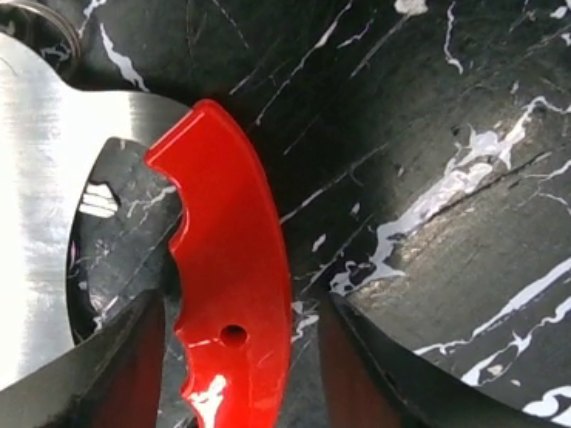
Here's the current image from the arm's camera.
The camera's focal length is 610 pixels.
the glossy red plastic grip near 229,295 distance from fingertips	0.007 metres
